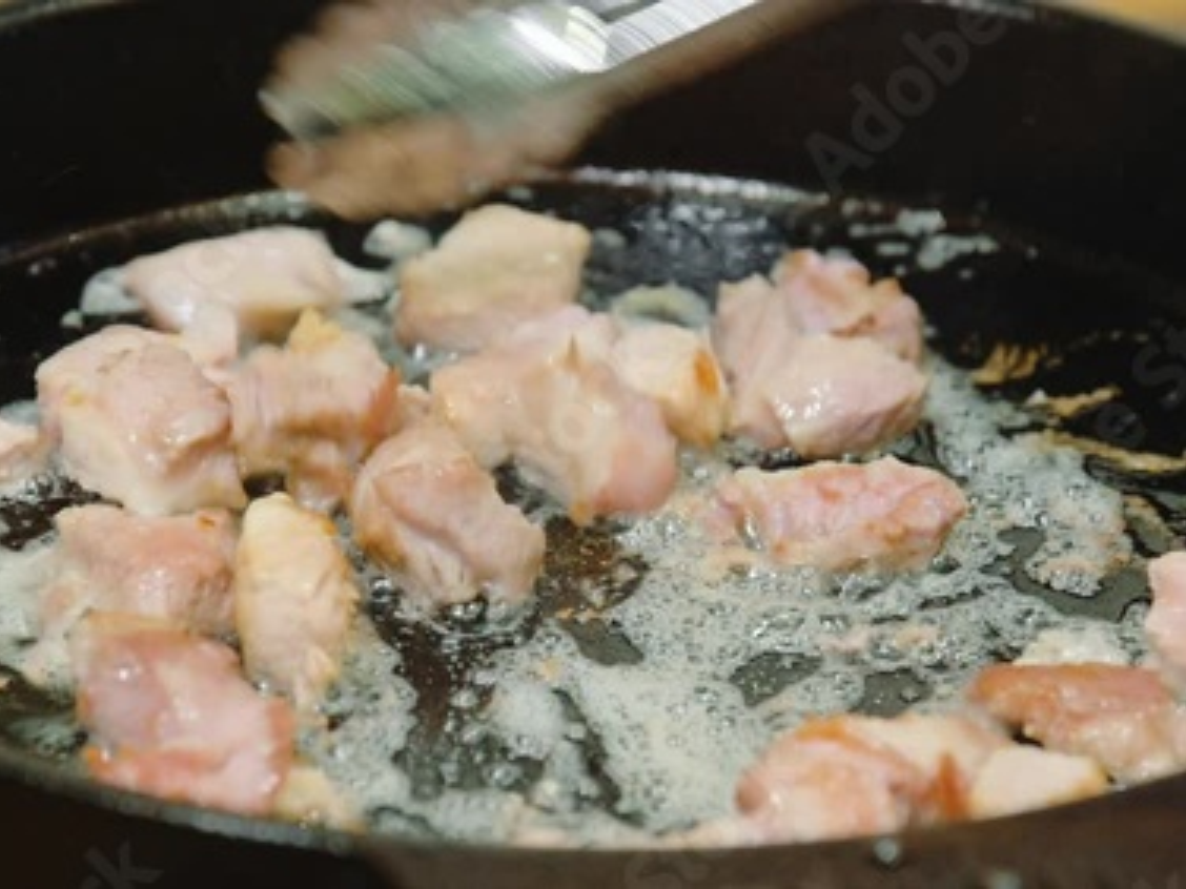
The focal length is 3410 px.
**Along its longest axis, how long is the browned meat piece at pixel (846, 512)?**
close to 4.1 cm

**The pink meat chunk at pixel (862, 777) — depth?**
Around 50.3 cm.

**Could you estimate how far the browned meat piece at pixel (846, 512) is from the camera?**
Roughly 57.3 cm from the viewpoint.

